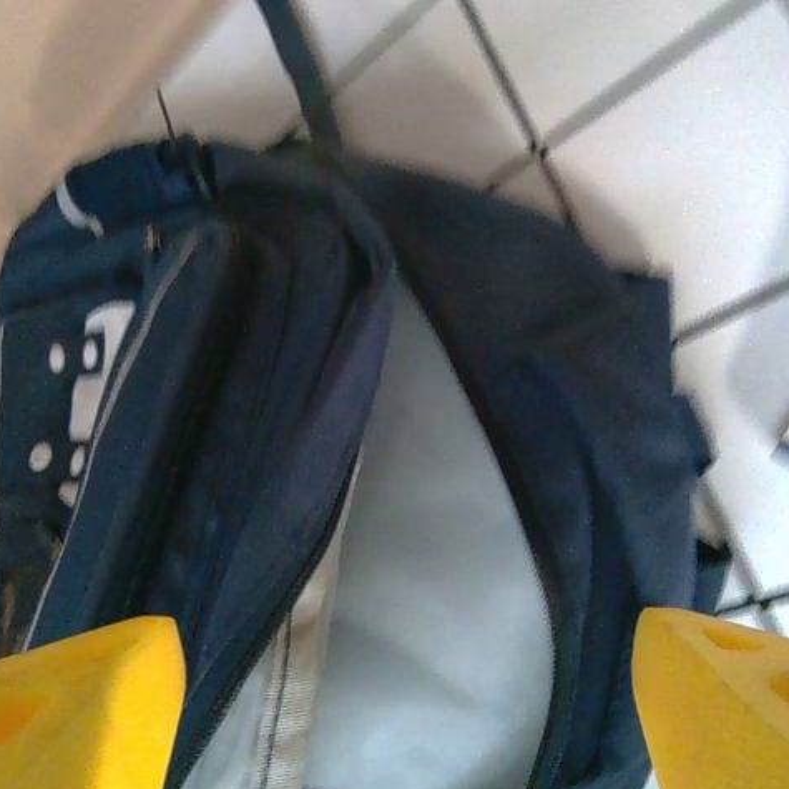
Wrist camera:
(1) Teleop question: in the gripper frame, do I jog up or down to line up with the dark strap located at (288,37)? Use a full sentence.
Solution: For pointing at the dark strap located at (288,37), the required vertical shift in the gripper's frame is up.
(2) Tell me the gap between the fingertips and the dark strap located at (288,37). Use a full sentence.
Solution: The distance from the fingertips to the dark strap located at (288,37) is 36.7 cm.
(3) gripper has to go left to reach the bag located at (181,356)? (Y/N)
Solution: Y.
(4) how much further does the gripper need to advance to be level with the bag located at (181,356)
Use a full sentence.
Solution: The remaining forward travel before the fingers are even with the bag located at (181,356) is 13.2 cm.
